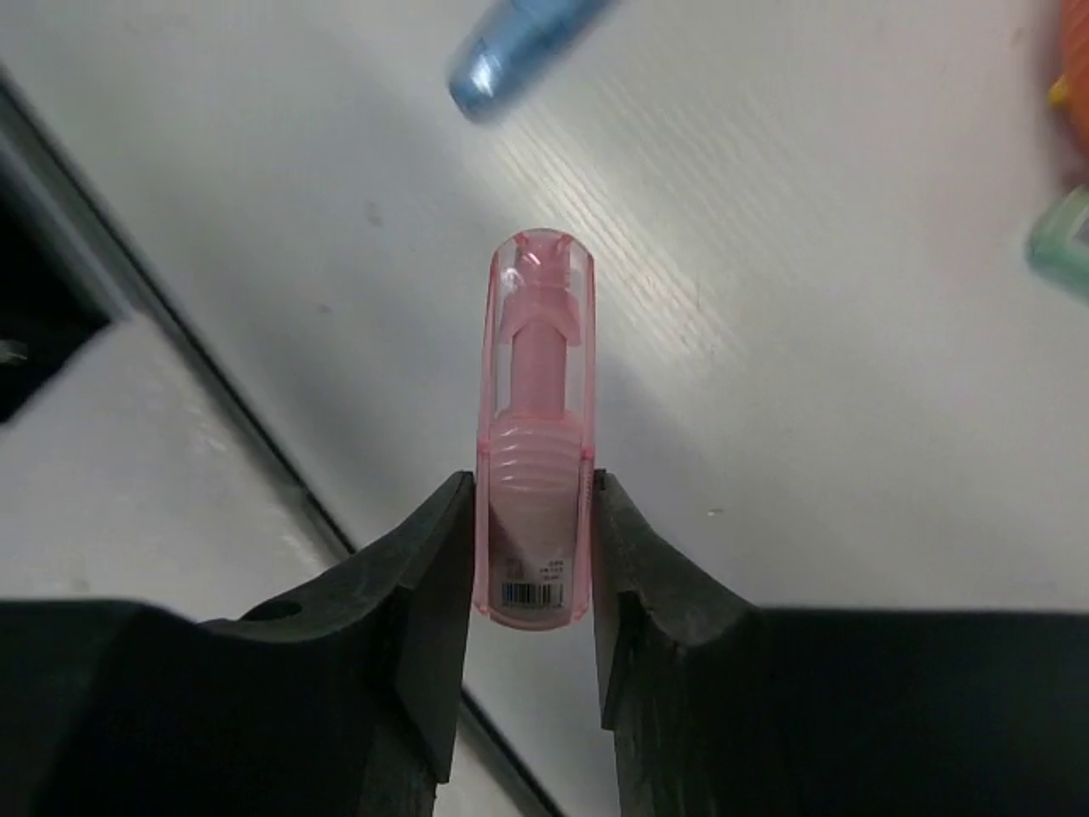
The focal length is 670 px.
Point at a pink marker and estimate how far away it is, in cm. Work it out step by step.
Position in the image: (535, 441)
Endpoints: (530, 629), (542, 231)
Span in the image = sqrt((542 - 530)^2 + (629 - 231)^2) = 398 px
Actual span: about 8.3 cm
Distance = focal length * actual span / span in the image = 670 * 8.3 / 398 = 14.0 cm
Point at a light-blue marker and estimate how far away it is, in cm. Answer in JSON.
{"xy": [519, 34], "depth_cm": 22.7}
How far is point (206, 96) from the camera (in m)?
0.26
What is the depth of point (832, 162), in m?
0.22
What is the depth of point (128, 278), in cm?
26.7
